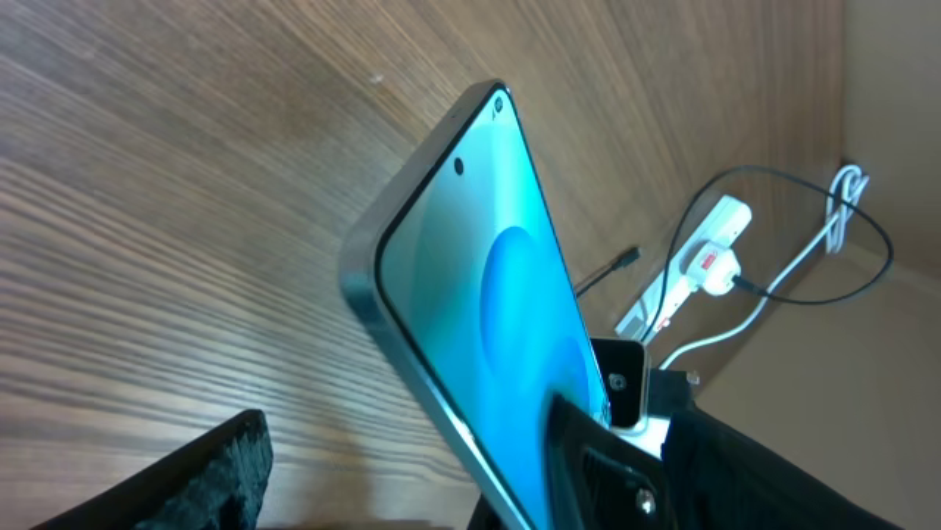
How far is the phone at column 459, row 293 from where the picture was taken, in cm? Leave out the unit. 9.1
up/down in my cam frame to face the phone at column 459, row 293 up
